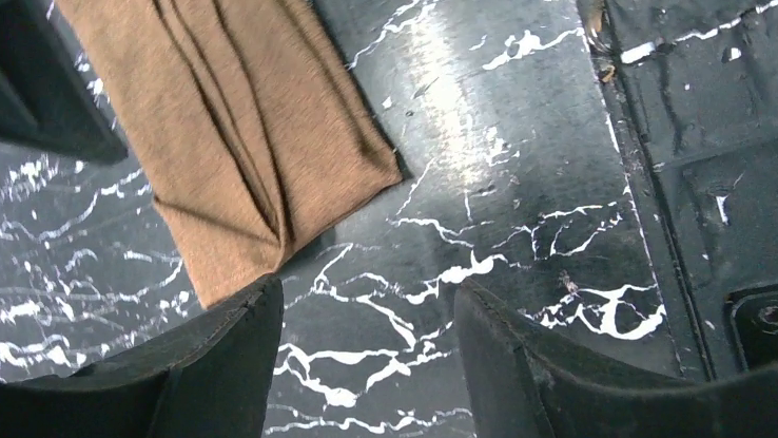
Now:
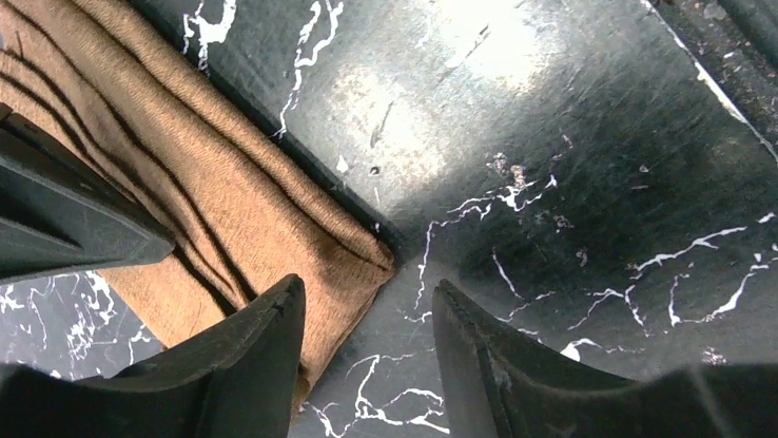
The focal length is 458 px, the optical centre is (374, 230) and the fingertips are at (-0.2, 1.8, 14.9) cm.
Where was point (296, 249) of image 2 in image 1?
[344, 141]
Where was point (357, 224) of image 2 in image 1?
[385, 142]
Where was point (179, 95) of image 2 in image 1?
[291, 9]
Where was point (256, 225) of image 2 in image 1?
[307, 119]
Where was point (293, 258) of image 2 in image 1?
[335, 148]
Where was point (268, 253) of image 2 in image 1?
[310, 141]
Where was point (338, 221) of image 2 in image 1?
[374, 136]
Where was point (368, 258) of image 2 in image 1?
[387, 165]
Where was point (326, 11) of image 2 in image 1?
[421, 4]
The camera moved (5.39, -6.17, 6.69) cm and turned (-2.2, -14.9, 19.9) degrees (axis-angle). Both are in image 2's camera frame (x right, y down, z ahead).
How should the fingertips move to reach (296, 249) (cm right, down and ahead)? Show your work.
In image 1: (344, 141)
Lens distortion: small
With the camera's turn undone = (344, 141) rotated by (2.2, 14.9, -19.9) degrees = (430, 117)
Shift in x = 430 - 296 = 134 px
Pixels from centre = 430 - 374 = 56 px
Depth = (focal length * move right - pixels from centre * move ahead) / shift = (458 * 5.39 - 56 * 6.69) / 134 = (2468.62 - 374.64) / 134 = 2093.98 / 134 = 15.6 cm
Right of the camera = (x - centre x) * depth / focal length = (296 - 374) * 15.6 / 458 = -2.7 cm
Down from the camera = (y - centre y) * depth / focal length = (249 - 230) * 15.6 / 458 = 0.6 cm
From the fingertips = (right, down, depth) - fingertips = (-2.7, 0.6, 15.6) - (-0.2, 1.8, 14.9) = (-2.5, -1.2, 0.7) cm
Between the fingers? maybe
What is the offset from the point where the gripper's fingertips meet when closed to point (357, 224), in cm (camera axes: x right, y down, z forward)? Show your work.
In image 1: (385, 142)
Lens distortion: small
With the camera's turn undone = (385, 142) rotated by (2.2, 14.9, -19.9) degrees = (470, 101)
Shift in y = 101 - 224 = -123 px
Pixels from centre = 101 - 230 = -129 px
Depth = (focal length * move down - pixels from centre * move ahead) / shift = (458 * (-6.17) - (-129) * 6.69) / (-123) = (-2825.86 - (-863.01)) / (-123) = -1962.85 / (-123) = 16.0 cm
Right of the camera = (x - centre x) * depth / focal length = (357 - 374) * 16.0 / 458 = -0.6 cm
Down from the camera = (y - centre y) * depth / focal length = (224 - 230) * 16.0 / 458 = -0.2 cm
From the fingertips = (right, down, depth) - fingertips = (-0.6, -0.2, 16.0) - (-0.2, 1.8, 14.9) = (-0.4, -2.0, 1.1) cm
Between the fingers? no
